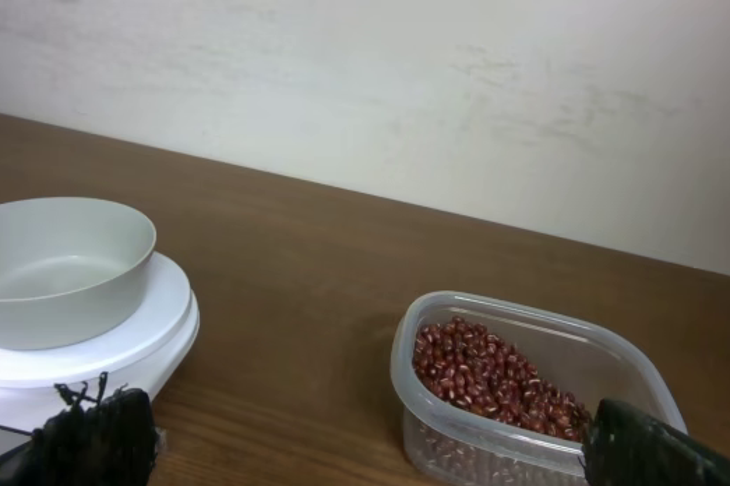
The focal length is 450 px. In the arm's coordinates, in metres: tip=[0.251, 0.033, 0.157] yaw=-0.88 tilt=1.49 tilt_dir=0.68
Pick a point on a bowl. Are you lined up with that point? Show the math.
Bowl: at (41, 259)
Spot straight below the gripper: below the image
Gap right in the image ≈ -0.223 m
Gap up in the image ≈ 0.205 m
Image right, in the arm's axes = (cos(yaw), sin(yaw)) = (cos(-0.88), sin(-0.88)) = (0.637, -0.771)
Image up, in the arm's axes = (-sin(yaw), cos(yaw)) = (0.771, 0.637)
Move = gap right × image right + gap up × image up = -0.223 × (0.637, -0.771) + 0.205 × (0.771, 0.637) = (0.016, 0.303) m
New position = tip + move = (0.251, 0.033) + (0.016, 0.303) = (0.267, 0.336) m
Distance to move = √(0.016² + 0.303²) = 0.303 m
Lined up (within 0.02 m)? 0.303 ≥ 0.02, so no
